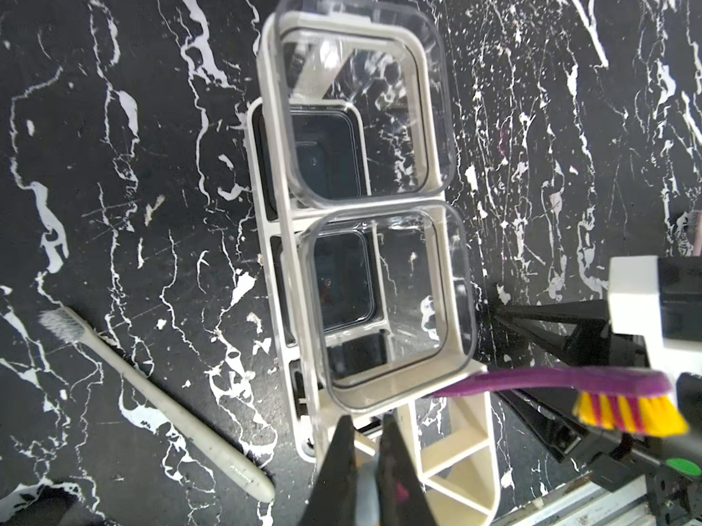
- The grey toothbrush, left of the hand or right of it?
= left
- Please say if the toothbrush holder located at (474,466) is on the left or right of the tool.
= right
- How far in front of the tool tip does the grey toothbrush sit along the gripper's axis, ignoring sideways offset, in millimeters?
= 81
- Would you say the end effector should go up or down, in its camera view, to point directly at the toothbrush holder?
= down
